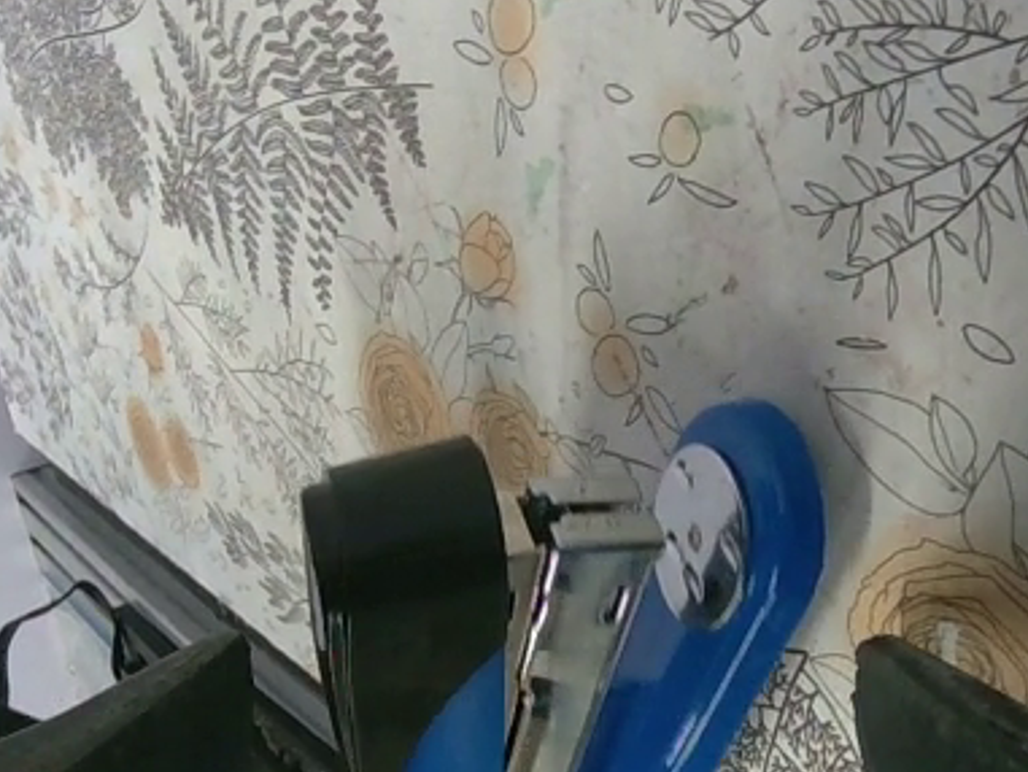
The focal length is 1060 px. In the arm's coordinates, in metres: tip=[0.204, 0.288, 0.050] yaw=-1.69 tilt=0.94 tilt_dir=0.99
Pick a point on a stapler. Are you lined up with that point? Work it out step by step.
Stapler: at (724, 576)
Where the gripper would land if lowered straight down: (681, 603)
Gap right in the image: about 0.008 m
Gap up in the image: about 0.009 m
Image right, in the arm's axes = (cos(yaw), sin(yaw)) = (cos(-1.69), sin(-1.69)) = (-0.119, -0.993)
Image up, in the arm's axes = (-sin(yaw), cos(yaw)) = (0.993, -0.119)
Move = gap right * image right + gap up * image up = 0.008 * (-0.119, -0.993) + 0.009 * (0.993, -0.119) = (0.008, -0.009) m
New position = tip + move = (0.204, 0.288) + (0.008, -0.009) = (0.212, 0.279) m
Length of the move = sqrt(0.008^2 + (-0.009)^2) = 0.012 m
Lined up (within 0.02 m)? 0.012 < 0.02, so yes
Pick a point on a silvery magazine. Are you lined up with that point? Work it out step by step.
Silvery magazine: at (589, 643)
Where the gripper would land if lowered straight down: (681, 603)
Gap right in the image: about -0.009 m
Gap up in the image: about -0.007 m
Image right, in the arm's axes = (cos(yaw), sin(yaw)) = (cos(-1.69), sin(-1.69)) = (-0.119, -0.993)
Image up, in the arm's axes = (-sin(yaw), cos(yaw)) = (0.993, -0.119)
Move = gap right * image right + gap up * image up = -0.009 * (-0.119, -0.993) + (-0.007) * (0.993, -0.119) = (-0.006, 0.010) m
New position = tip + move = (0.204, 0.288) + (-0.006, 0.010) = (0.198, 0.298) m
Length of the move = sqrt((-0.006)^2 + 0.010^2) = 0.012 m
Lined up (within 0.02 m)? 0.012 < 0.02, so yes
